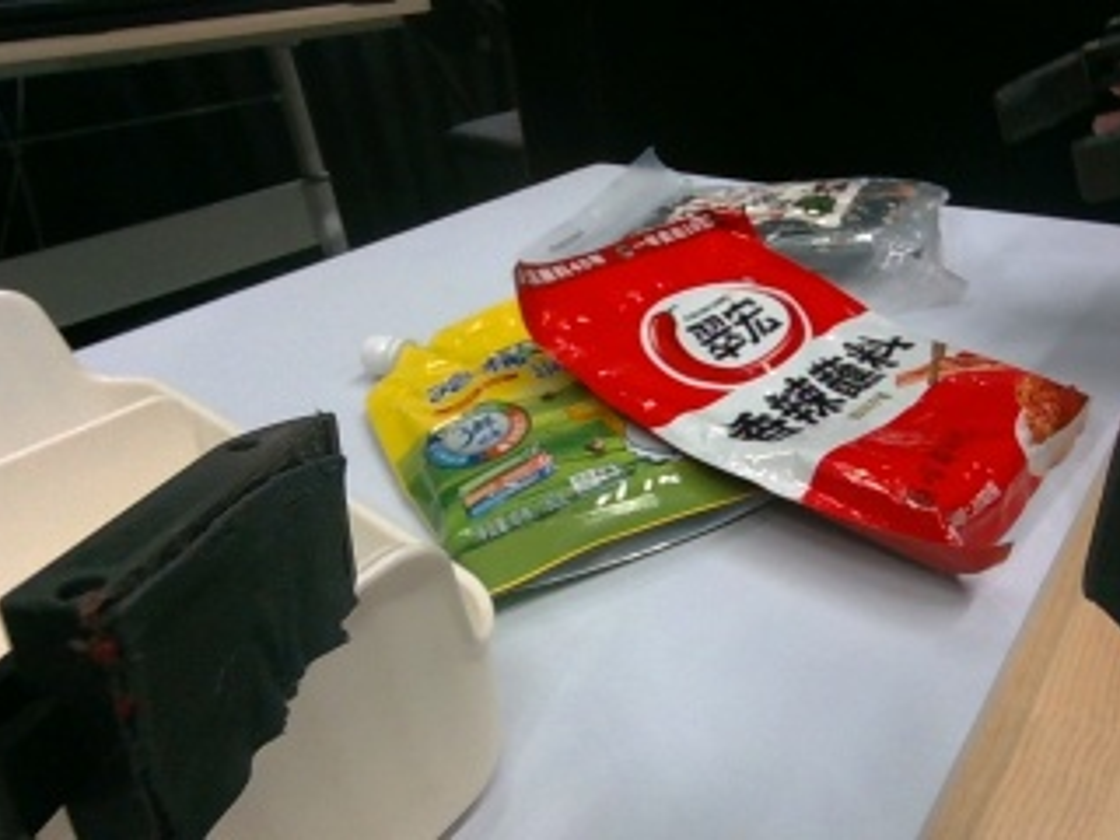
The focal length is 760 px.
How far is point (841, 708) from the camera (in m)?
0.204
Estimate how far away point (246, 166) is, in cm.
172.6
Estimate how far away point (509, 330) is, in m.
0.387
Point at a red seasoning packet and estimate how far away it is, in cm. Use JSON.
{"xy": [887, 428], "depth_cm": 27.7}
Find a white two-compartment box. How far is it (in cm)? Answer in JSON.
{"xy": [12, 477], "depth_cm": 22.4}
